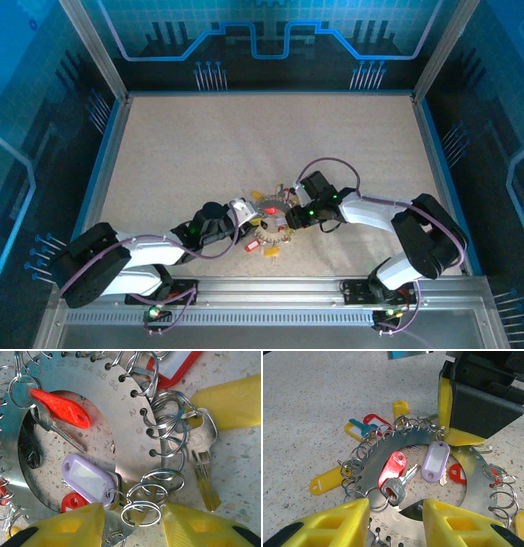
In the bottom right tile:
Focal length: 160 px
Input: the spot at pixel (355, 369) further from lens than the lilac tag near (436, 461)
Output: yes
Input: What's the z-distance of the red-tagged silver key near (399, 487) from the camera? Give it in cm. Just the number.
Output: 15.8
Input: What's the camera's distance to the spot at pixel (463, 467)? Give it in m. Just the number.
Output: 0.164
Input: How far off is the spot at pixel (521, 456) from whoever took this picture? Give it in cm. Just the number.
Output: 17.1
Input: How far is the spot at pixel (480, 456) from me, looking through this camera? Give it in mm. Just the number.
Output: 168
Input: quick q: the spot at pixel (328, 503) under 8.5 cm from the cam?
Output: no
